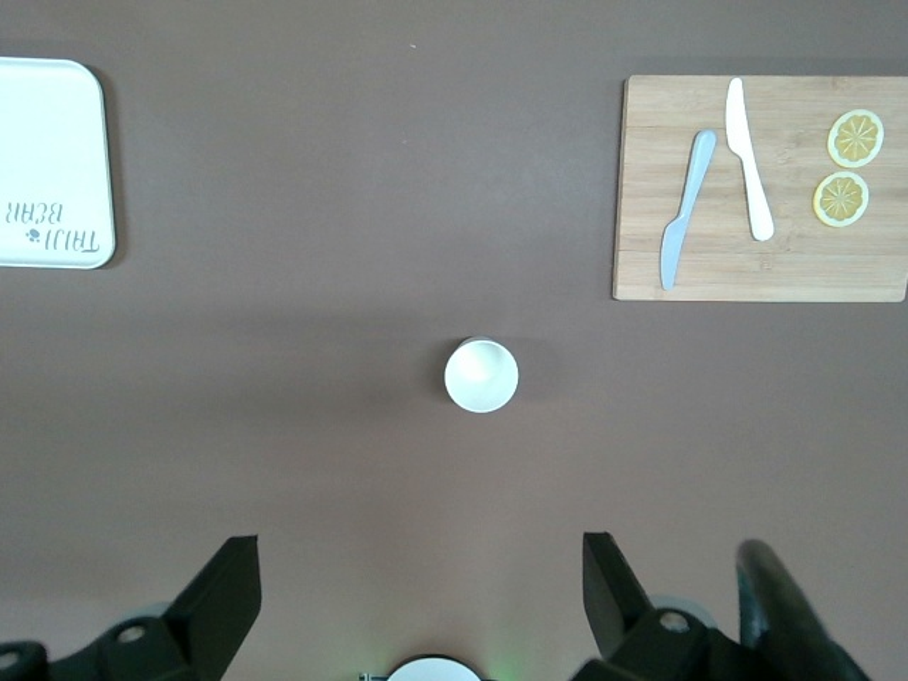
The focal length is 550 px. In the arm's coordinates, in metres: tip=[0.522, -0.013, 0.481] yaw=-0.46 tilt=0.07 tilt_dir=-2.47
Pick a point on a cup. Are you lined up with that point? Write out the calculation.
Cup: pixel (480, 372)
Spot straight below the gripper: (456, 318)
Offset right in the image: about 0.027 m
Offset up in the image: about -0.054 m
Image right, in the arm's axes = (cos(yaw), sin(yaw)) = (cos(-0.46), sin(-0.46)) = (0.896, -0.444)
Image up, in the arm's axes = (-sin(yaw), cos(yaw)) = (0.444, 0.896)
Move = offset right * image right + offset up * image up = 0.027 * (0.896, -0.444) + (-0.054) * (0.444, 0.896) = (0.000, -0.060) m
Target = tip + move = (0.522, -0.013) + (0.000, -0.060) = (0.522, -0.073) m
Distance to move = sqrt(0.000^2 + (-0.060)^2) = 0.060 m
Lined up (within 0.02 m)? 0.060 >= 0.02, so no
